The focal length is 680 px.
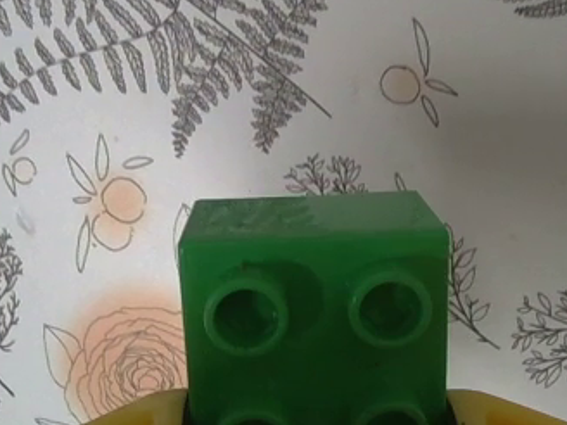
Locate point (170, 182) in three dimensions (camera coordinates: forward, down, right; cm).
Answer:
(15.2, -0.7, -2.5)

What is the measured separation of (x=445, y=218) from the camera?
14.5cm

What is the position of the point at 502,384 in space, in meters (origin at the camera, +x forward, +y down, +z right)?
(0.151, 0.038, 0.049)

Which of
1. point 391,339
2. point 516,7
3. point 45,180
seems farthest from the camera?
point 45,180

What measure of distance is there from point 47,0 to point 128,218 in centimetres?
5.1

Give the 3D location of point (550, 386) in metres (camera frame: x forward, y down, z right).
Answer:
(0.150, 0.039, 0.059)

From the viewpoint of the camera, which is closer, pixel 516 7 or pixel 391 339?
pixel 391 339

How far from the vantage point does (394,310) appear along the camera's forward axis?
0.080 m

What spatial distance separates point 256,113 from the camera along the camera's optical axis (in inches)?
5.75

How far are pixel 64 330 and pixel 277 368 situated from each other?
9.9 centimetres

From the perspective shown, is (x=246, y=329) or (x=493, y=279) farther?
(x=493, y=279)

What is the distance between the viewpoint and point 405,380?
0.081 meters

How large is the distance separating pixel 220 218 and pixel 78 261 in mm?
83

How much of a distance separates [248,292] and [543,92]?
0.286 ft

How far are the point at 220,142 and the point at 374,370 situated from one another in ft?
0.263

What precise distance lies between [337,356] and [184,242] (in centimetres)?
2.2

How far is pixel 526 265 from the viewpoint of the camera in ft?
0.475

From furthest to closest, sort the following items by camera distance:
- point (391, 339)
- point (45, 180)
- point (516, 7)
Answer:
point (45, 180) → point (516, 7) → point (391, 339)

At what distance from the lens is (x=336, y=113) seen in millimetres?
144

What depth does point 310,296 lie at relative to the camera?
0.079m

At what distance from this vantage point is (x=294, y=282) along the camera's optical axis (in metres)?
0.079

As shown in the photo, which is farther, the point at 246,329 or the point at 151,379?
the point at 151,379

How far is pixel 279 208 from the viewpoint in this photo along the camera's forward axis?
9.1cm
